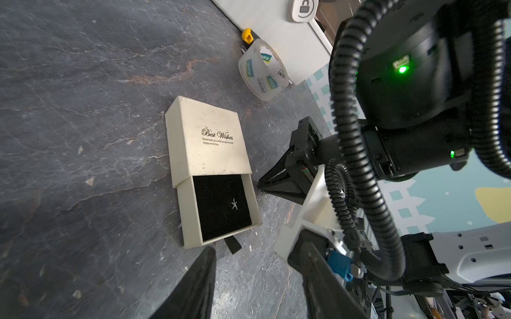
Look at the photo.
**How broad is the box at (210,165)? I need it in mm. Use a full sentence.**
For the box at (210,165), the width is 83 mm.

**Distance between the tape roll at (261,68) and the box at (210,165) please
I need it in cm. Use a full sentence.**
A string stretched from the tape roll at (261,68) to the box at (210,165) would measure 22.9 cm.

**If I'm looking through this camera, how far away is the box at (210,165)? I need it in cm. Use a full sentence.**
The box at (210,165) is at a depth of 17.2 cm.

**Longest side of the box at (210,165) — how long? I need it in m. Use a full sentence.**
The longest side of the box at (210,165) is approximately 0.133 m.

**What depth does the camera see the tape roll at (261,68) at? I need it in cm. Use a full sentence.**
The tape roll at (261,68) is at a depth of 32.8 cm.

